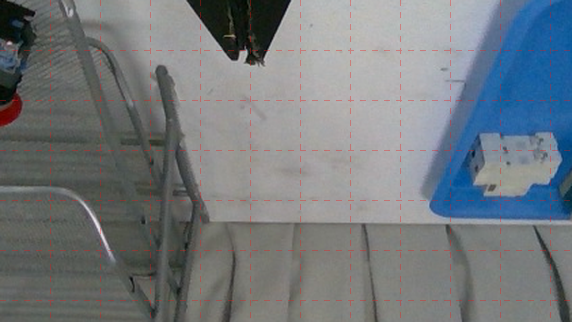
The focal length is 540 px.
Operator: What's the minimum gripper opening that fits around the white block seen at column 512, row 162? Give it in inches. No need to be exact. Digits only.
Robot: 3
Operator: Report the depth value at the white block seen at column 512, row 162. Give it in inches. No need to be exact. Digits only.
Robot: 20
